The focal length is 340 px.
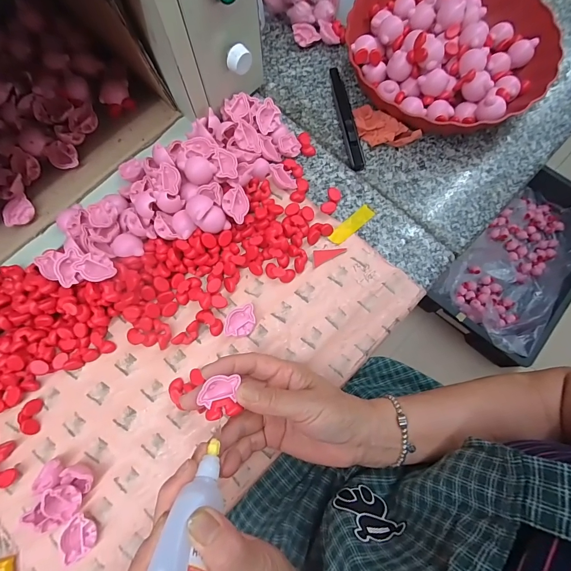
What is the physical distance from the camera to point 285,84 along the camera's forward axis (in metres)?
0.46

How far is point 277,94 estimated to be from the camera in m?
0.45

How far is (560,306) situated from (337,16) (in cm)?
99.2

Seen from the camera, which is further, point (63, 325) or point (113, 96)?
point (113, 96)

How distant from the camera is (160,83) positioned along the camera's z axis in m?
0.37

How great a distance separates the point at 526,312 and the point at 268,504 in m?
1.04

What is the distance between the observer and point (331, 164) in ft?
1.35

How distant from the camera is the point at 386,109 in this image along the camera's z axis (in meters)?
0.41

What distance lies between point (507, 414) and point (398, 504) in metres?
0.12

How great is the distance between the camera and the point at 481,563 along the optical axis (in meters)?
0.19

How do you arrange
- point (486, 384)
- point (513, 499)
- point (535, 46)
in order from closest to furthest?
point (513, 499)
point (486, 384)
point (535, 46)

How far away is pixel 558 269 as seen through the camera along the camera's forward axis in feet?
3.54

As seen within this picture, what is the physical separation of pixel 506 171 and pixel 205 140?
0.36 meters

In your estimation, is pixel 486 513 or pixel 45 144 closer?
pixel 486 513

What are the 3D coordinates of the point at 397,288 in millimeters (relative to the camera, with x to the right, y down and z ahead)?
(120, 3, 367)

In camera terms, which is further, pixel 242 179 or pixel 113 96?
pixel 113 96

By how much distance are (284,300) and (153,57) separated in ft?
0.91

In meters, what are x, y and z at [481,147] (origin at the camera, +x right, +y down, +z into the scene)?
(0.243, -0.171, 0.425)

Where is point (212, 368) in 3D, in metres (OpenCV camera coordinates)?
(-0.061, 0.068, 0.284)

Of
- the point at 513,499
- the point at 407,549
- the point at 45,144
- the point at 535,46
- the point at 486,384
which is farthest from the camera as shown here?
the point at 535,46

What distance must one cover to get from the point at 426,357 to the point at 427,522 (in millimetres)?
849

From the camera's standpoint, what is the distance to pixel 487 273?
3.644ft

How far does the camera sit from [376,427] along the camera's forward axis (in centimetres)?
28.8
